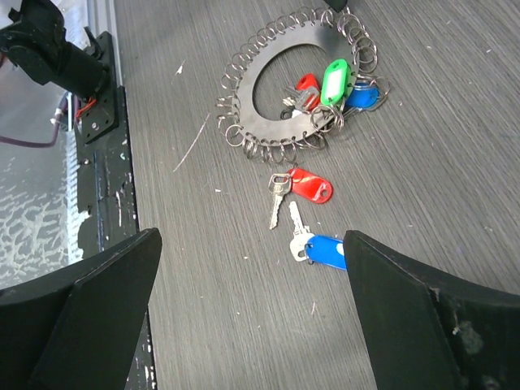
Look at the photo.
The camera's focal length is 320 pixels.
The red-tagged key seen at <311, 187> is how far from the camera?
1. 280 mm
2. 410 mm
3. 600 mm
1

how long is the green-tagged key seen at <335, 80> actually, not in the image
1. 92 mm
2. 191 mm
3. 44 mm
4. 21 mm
3

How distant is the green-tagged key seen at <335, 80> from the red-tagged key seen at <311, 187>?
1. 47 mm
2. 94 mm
2

